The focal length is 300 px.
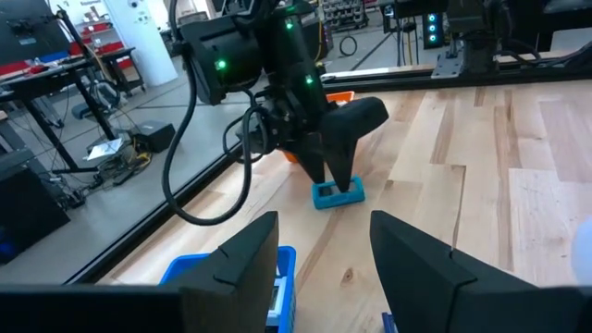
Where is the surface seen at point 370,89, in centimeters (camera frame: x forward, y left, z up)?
(67.4, -16.1, 18.0)

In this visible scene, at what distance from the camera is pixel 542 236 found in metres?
0.26

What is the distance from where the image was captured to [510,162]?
1.176 feet

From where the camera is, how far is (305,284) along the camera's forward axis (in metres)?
0.28

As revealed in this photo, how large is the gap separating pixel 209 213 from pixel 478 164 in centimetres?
35.8

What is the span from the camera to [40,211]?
213.6cm

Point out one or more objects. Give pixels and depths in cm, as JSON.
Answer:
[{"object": "adapter", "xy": [338, 192], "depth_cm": 36.8}]

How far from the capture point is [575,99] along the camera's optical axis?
0.44m

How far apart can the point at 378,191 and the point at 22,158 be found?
276.9cm

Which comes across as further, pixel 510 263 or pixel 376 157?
pixel 376 157

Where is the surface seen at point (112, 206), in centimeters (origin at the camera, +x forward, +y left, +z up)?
(231.1, 144.8, -29.1)

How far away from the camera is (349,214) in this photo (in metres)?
0.35

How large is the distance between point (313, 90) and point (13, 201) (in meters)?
2.59

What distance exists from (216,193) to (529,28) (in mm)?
857

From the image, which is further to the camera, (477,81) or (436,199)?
(477,81)

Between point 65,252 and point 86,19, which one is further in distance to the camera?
point 86,19

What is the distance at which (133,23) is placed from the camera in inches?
194.44

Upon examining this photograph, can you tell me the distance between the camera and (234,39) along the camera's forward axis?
0.915ft
